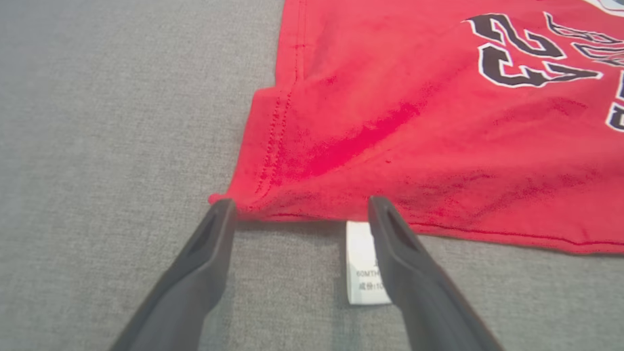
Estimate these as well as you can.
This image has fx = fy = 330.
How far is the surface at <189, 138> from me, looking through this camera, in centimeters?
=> Estimated at 17.0 centimeters.
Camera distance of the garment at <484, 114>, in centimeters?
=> The camera is 17.6 centimeters from the garment at <484, 114>.
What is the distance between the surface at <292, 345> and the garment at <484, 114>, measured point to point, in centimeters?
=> It comes to 14.5 centimeters.
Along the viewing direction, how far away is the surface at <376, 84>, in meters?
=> It's about 0.189 meters away.
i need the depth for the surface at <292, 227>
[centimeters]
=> Approximately 14.8 centimeters.
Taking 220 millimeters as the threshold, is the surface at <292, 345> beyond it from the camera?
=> no
